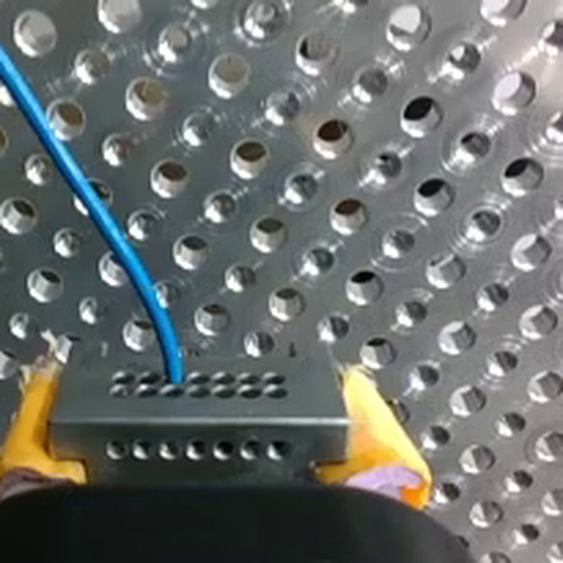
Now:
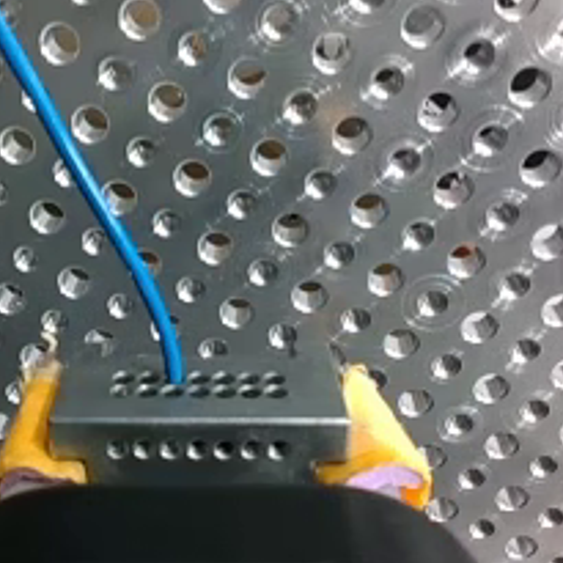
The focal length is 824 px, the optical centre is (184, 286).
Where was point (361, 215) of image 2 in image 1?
[340, 221]
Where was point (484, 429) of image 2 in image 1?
[460, 442]
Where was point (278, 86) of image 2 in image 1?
[260, 85]
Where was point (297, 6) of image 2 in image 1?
[282, 4]
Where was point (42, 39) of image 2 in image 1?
[16, 29]
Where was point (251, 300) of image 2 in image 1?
[227, 307]
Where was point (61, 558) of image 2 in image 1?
on the gripper
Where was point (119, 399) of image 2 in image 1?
on the gripper
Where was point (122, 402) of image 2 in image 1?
on the gripper
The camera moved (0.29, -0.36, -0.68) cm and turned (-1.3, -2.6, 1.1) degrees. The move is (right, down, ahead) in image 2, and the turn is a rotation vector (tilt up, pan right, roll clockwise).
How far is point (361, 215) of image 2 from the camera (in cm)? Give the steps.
Match in image 1: (340, 221)
Lens distortion: small
With the camera's turn undone = (340, 221) rotated by (1.3, 2.6, -1.1) degrees = (378, 198)
Disparity in x = 378 - 361 = 17 px
Pixels from centre = 378 - 184 = 194 px
Depth = (focal length * move right - pixels from centre * move ahead) / disparity = (824 * 0.29 - 194 * (-0.68)) / 17 = (238.96 - (-131.92)) / 17 = 370.88 / 17 = 21.8 cm
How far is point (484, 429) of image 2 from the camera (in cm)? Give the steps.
Match in image 1: (460, 442)
Lens distortion: small
With the camera's turn undone = (460, 442) rotated by (1.3, 2.6, -1.1) degrees = (504, 419)
Disparity in x = 504 - 484 = 20 px
Pixels from centre = 504 - 184 = 320 px
Depth = (focal length * move right - pixels from centre * move ahead) / disparity = (824 * 0.29 - 320 * (-0.68)) / 20 = (238.96 - (-217.6)) / 20 = 456.56 / 20 = 22.8 cm
